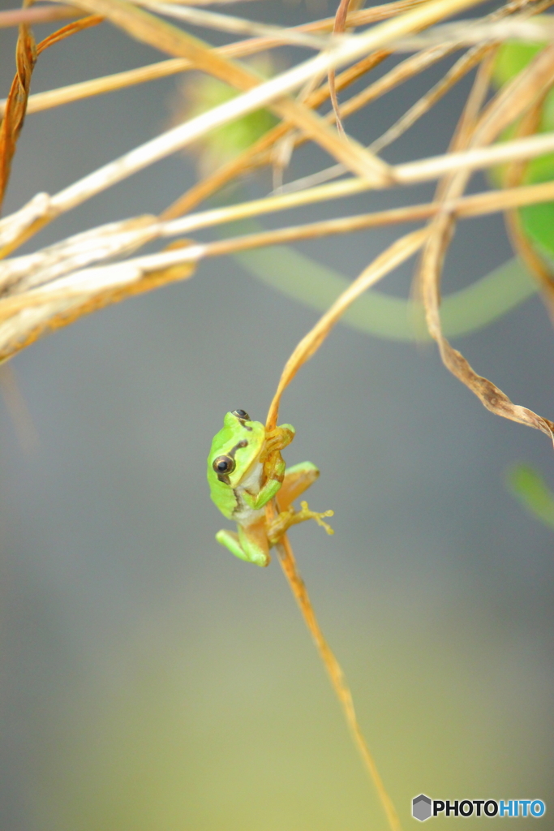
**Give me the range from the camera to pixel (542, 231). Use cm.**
9.3 cm

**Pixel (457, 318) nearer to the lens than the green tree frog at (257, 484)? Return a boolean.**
False

